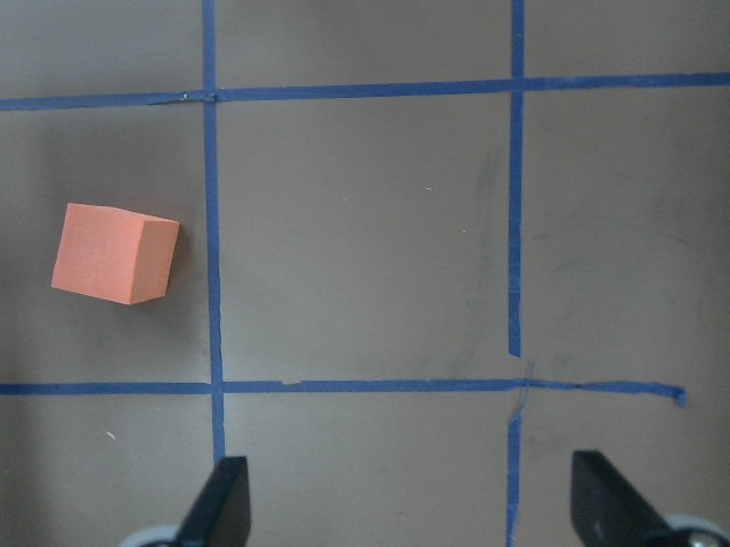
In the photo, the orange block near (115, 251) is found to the left of the gripper.
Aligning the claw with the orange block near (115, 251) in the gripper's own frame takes 19 cm to the left and 5 cm up.
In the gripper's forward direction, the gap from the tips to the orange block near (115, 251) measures 22 cm.
